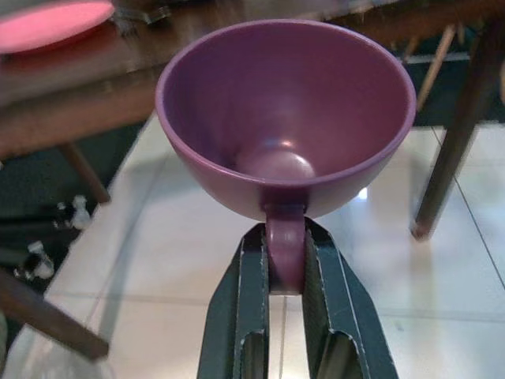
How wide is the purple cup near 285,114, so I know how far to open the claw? ~7.6 cm.
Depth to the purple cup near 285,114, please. ~16.4 cm.
